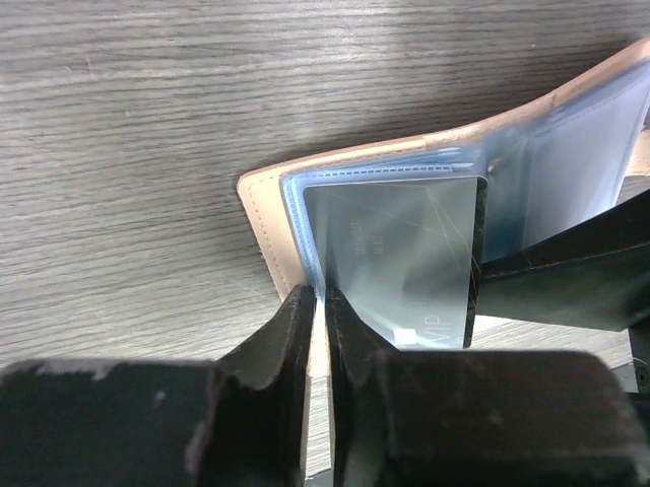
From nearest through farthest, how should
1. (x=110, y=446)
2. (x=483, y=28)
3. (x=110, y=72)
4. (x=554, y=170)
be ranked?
1. (x=110, y=446)
2. (x=110, y=72)
3. (x=483, y=28)
4. (x=554, y=170)

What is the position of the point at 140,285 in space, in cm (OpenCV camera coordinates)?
(-6.1, 1.3, 13.0)

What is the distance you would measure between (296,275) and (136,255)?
0.053 metres

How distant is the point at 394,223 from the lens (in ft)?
0.414

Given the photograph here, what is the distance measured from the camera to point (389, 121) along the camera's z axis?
127 millimetres

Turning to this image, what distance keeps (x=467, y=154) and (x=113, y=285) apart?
0.123m

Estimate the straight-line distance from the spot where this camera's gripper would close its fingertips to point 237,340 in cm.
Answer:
3.8

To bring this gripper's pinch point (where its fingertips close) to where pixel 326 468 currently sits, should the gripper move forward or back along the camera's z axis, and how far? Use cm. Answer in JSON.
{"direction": "forward", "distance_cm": 8.5}

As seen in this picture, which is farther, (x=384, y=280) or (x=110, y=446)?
(x=384, y=280)

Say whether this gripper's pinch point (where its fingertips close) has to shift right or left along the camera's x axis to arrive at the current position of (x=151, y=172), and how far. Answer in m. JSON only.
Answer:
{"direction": "left", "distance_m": 0.046}

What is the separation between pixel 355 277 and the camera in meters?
0.141

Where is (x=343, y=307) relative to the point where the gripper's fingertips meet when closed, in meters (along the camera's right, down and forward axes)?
(0.009, 0.000, -0.030)

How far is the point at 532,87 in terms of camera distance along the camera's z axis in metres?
0.138

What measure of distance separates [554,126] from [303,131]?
89 millimetres

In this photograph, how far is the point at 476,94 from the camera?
0.435ft

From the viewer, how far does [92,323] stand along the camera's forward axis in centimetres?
13.1

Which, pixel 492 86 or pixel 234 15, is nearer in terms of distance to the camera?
pixel 234 15

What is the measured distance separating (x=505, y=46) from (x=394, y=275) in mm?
82

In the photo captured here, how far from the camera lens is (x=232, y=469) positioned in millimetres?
45

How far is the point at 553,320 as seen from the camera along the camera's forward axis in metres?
0.144

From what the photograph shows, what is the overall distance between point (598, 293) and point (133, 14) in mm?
151

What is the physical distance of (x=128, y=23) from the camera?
0.092m

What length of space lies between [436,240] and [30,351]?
5.39 inches

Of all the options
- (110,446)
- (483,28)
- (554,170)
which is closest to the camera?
(110,446)

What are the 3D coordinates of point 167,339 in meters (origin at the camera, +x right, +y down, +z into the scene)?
(-0.058, 0.034, 0.145)

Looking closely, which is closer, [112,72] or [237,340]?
[112,72]

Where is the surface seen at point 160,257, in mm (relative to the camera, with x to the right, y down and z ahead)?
(-53, 4, 127)
